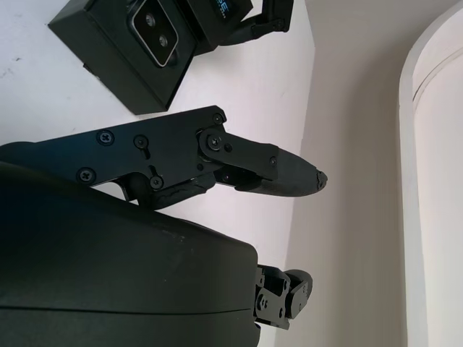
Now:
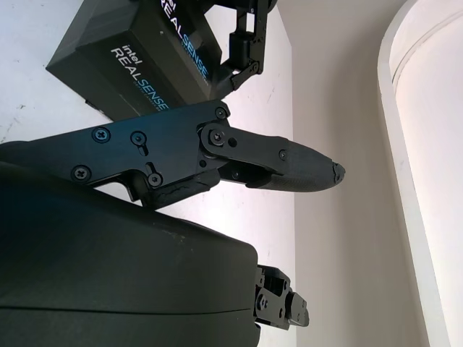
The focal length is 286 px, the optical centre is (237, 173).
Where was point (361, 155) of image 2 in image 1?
[370, 166]
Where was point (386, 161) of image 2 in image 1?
[395, 176]
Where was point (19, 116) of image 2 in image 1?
[14, 68]
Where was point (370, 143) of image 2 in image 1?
[382, 155]
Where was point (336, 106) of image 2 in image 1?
[352, 114]
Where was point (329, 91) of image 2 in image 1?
[348, 98]
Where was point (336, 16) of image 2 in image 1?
[366, 23]
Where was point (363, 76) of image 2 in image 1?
[385, 87]
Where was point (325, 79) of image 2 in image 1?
[346, 85]
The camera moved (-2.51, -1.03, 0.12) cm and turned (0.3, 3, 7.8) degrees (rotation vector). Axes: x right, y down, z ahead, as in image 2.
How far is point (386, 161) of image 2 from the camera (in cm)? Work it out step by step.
Match in image 1: (395, 176)
Lens distortion: small
With the camera's turn undone = (395, 176) rotated by (-0.3, -3, -7.8) degrees = (375, 157)
Shift in x = 375 - 386 = -11 px
Pixels from centre = 375 - 237 = 138 px
Depth = (focal length * move right - pixels from centre * move ahead) / shift = (286 * (-2.51) - 138 * 0.12) / (-11) = (-717.86 - 16.56) / (-11) = -734.42 / (-11) = 66.8 cm
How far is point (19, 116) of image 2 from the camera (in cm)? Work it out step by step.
Match in image 1: (14, 68)
Lens distortion: small
With the camera's turn undone = (14, 68) rotated by (-0.3, -3, -7.8) degrees = (-24, 99)
Shift in x = -24 - 19 = -43 px
Pixels from centre = -24 - 237 = -261 px
Depth = (focal length * move right - pixels from centre * move ahead) / shift = (286 * (-2.51) - (-261) * 0.12) / (-43) = (-717.86 - (-31.32)) / (-43) = -686.54 / (-43) = 16.0 cm
